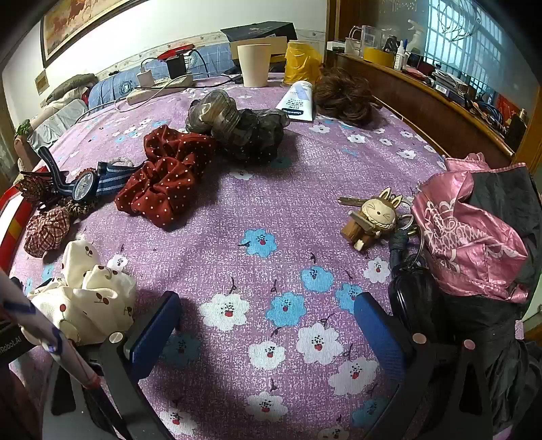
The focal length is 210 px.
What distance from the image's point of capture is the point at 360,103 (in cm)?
22.9

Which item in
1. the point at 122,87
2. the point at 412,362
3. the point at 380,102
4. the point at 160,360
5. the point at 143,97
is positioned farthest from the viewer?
the point at 122,87

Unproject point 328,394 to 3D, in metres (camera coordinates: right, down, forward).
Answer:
(0.031, 0.083, 0.080)

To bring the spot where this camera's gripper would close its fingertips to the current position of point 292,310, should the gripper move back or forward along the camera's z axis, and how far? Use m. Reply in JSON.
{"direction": "back", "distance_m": 0.020}

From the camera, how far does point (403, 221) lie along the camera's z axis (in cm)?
13.3

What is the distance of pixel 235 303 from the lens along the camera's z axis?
4.39 inches

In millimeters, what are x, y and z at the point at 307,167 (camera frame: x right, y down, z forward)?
(37, -62, 185)

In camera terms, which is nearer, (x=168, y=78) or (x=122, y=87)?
(x=168, y=78)

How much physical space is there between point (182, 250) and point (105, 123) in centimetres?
48.8

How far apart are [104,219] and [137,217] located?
41 mm

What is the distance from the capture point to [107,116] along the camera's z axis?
1.200ft

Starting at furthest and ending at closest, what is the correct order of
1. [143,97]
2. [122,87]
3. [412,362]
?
[122,87] > [143,97] > [412,362]

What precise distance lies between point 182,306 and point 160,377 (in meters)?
0.047

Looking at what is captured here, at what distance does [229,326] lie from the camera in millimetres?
104

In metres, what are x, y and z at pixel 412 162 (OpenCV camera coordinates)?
(0.170, -0.084, 0.192)

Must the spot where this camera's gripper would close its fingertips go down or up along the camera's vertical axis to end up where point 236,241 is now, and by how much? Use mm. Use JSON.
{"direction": "up", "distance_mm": 31}

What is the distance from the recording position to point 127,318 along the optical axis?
0.086 metres

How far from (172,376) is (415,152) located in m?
0.326

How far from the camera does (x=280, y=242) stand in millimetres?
137

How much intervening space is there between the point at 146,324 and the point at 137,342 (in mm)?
13

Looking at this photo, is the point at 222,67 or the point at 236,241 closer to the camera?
the point at 236,241

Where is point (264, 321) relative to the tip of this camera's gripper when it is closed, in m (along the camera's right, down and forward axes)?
(-0.003, 0.011, -0.023)

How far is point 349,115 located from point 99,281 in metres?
0.321

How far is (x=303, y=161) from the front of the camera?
7.51 inches

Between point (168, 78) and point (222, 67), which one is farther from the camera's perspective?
point (222, 67)

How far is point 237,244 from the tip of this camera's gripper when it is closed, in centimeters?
3.6

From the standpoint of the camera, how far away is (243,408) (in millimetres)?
77
